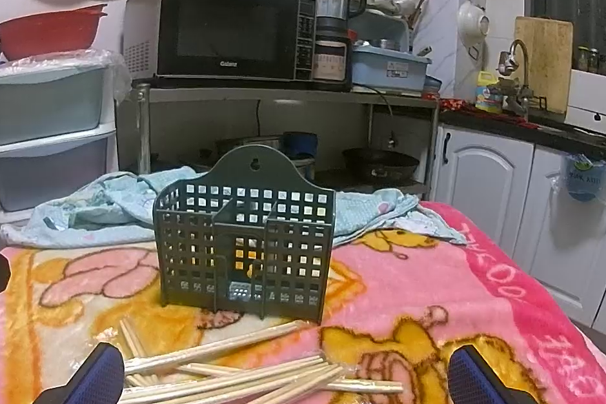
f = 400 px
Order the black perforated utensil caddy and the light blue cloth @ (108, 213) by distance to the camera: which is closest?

black perforated utensil caddy

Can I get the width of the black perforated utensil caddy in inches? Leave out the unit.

6.8

